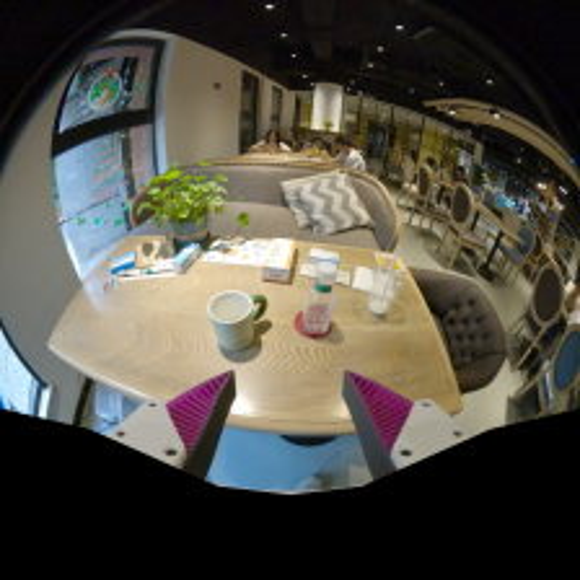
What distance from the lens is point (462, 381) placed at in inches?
19.77

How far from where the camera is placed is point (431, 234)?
9.214 ft

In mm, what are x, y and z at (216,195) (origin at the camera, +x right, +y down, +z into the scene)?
(-233, -294, 642)

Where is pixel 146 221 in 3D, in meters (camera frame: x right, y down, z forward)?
(-1.042, -0.491, 1.340)

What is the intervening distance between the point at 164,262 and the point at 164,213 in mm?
162

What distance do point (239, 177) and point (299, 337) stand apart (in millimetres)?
1440

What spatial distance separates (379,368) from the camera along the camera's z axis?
0.44 meters

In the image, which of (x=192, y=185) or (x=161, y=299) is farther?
(x=192, y=185)

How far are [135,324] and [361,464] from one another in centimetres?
110.3

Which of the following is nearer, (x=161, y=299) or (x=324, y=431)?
(x=324, y=431)

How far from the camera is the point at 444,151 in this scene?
4410 millimetres

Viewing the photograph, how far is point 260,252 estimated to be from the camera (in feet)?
2.42

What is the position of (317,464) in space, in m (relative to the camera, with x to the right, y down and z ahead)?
(0.125, 0.823, 0.813)

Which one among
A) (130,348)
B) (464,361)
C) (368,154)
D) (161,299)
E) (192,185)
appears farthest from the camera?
(368,154)

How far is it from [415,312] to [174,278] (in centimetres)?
70.9

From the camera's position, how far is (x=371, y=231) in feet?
4.51

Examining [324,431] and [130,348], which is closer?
[324,431]

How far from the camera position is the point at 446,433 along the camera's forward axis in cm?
6.4

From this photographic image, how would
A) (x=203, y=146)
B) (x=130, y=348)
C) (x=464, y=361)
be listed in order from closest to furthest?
(x=130, y=348) → (x=464, y=361) → (x=203, y=146)

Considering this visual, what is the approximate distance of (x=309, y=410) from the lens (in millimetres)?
366

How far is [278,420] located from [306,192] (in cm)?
131.6

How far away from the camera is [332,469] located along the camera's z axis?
0.79 m

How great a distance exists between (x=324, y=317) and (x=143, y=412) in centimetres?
40.7
